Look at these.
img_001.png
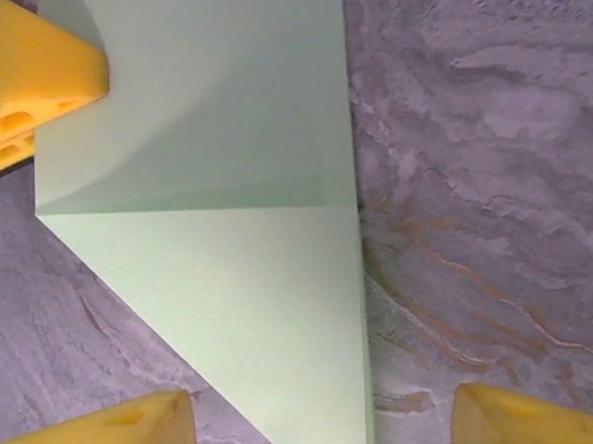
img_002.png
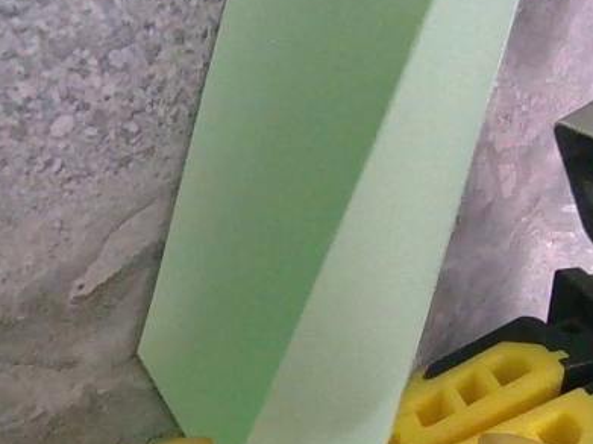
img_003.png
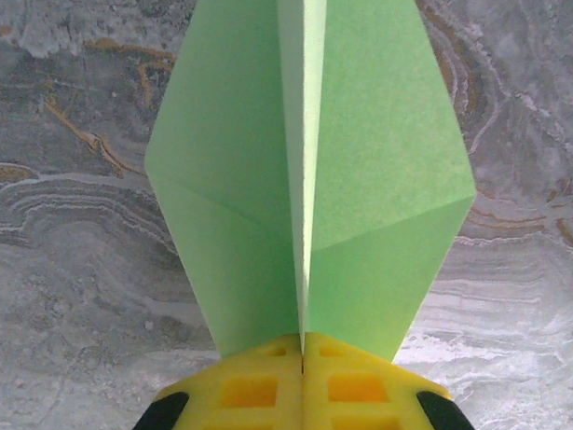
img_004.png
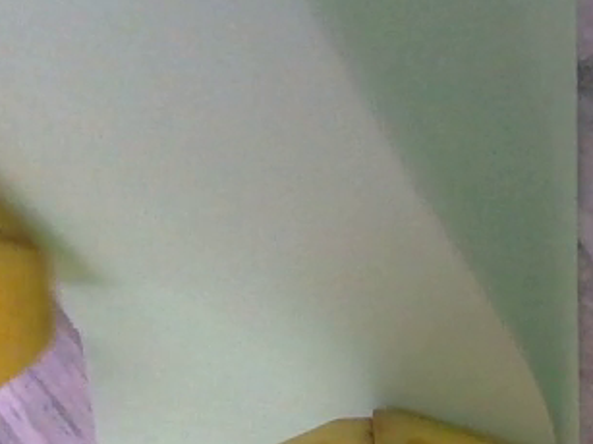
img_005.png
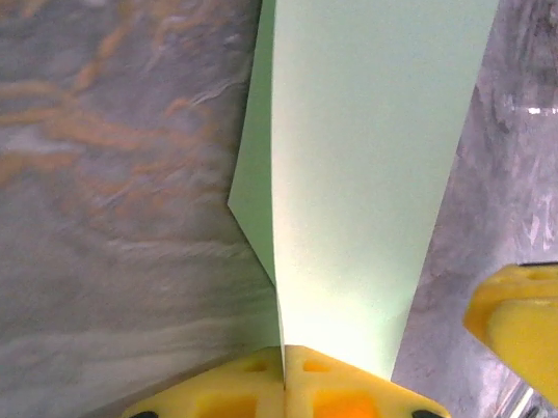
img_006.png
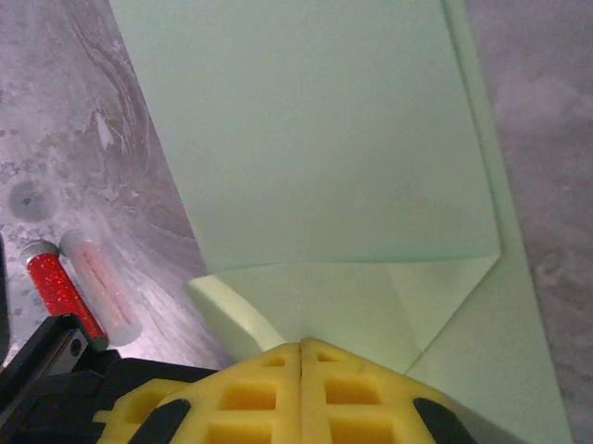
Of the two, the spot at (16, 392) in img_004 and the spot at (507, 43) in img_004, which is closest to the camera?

The spot at (507, 43) in img_004 sits closer.

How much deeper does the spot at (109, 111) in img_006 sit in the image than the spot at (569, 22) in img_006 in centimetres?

Looks like 12.2 cm.

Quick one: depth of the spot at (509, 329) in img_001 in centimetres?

Estimated at 14.7 cm.

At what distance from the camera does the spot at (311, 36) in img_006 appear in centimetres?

Close to 6.2 cm.

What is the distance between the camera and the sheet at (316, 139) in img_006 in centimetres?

Roughly 6.9 cm from the viewpoint.

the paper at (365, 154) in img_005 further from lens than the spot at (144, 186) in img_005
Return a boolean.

True

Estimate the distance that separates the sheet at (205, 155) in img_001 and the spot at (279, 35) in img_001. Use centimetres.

Roughly 4.8 cm.

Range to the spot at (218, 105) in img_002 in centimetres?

9.7 cm, roughly.

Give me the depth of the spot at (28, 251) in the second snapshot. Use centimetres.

The depth is 8.2 cm.

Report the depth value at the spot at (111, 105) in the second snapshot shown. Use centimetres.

Depth: 8.7 cm.

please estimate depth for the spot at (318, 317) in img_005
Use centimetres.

I'd estimate 10.9 cm.

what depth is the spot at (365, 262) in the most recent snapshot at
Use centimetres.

Looks like 6.9 cm.

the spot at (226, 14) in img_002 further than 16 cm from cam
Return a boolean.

False

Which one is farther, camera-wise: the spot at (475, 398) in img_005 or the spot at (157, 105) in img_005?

The spot at (475, 398) in img_005, I'd say.

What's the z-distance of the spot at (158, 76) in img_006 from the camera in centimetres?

The spot at (158, 76) in img_006 sits about 10.9 cm away.

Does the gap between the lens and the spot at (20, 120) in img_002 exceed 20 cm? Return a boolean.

False

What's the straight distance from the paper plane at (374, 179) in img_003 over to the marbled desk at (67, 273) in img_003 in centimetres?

The distance is about 8.8 cm.

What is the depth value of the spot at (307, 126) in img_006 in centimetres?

Around 6.9 cm.

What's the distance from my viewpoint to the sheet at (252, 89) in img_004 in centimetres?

9.6 cm or so.

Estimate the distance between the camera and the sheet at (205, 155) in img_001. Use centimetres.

Around 17.0 cm.

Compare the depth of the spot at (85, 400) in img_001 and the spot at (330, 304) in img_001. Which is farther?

the spot at (85, 400) in img_001

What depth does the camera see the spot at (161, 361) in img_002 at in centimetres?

That's 9.7 cm.

